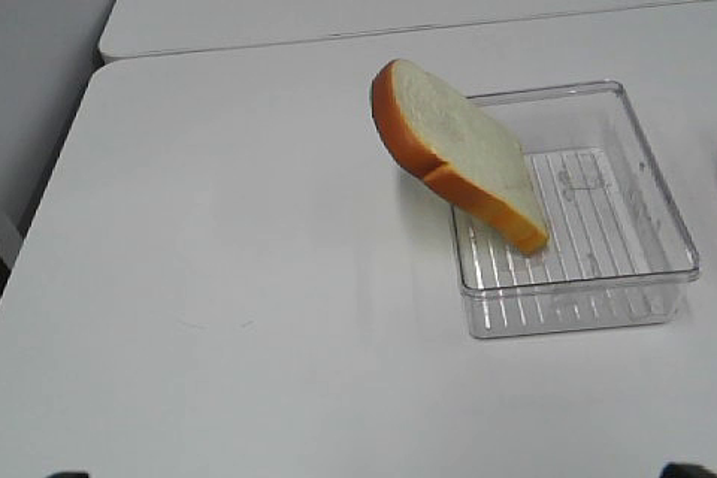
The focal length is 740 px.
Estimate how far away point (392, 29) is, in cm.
68.5
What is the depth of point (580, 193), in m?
0.52
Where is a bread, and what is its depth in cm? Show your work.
Location: (438, 135)
Opposite edges: (372, 87), (544, 215)
Span in the image = √((544 − 372)² + (215 − 87)²) = 214 px
Real span ≈ 13.9 cm
Distance = focal length × real span ÷ span in the image = 740 × 13.9 ÷ 214 = 48.1 cm
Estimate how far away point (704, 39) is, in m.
0.63
